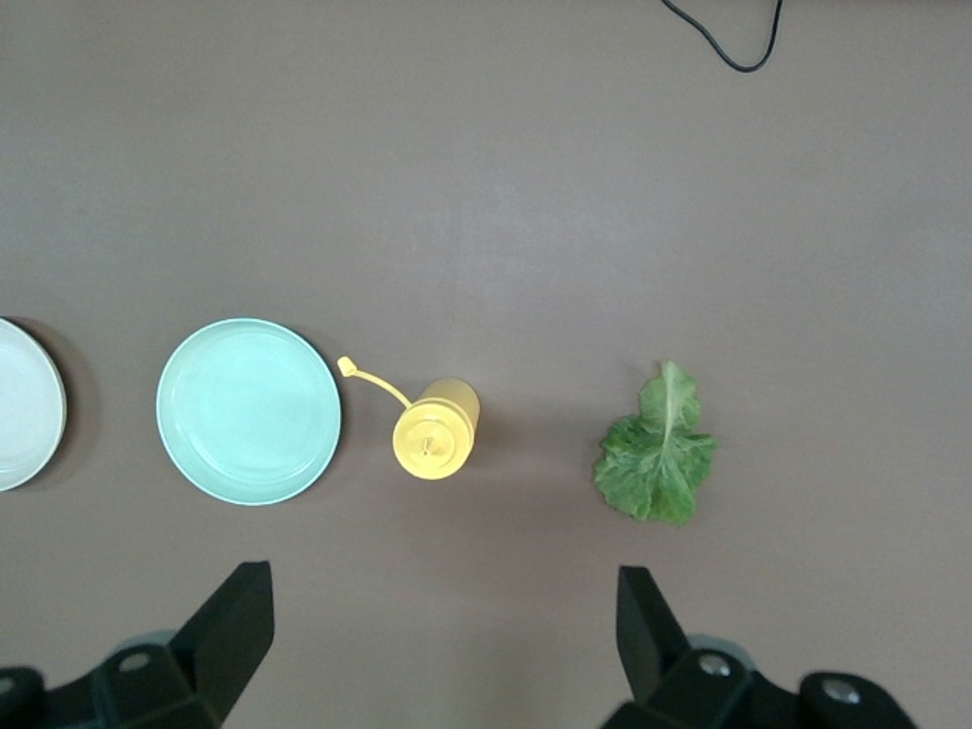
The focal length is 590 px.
> To tow the mint-green plate near (x=248, y=403) closer to the centre of the photo, which side of it should the rope be tied to, right or left?
1: left
2: right
2
> If the arm adds an item to the left end of the row formed by the green lettuce leaf near (x=649, y=471) and the yellow squeeze bottle near (x=433, y=436), which one does it go next to, the green lettuce leaf near (x=649, y=471) or the yellow squeeze bottle near (x=433, y=436)?
1: the green lettuce leaf
2: the yellow squeeze bottle
2
> To wedge a folded napkin into the gap between the green lettuce leaf near (x=649, y=471) and the yellow squeeze bottle near (x=433, y=436), which side of the yellow squeeze bottle near (x=433, y=436) should it go against, from the camera's view: left or right?
1: left
2: right
2
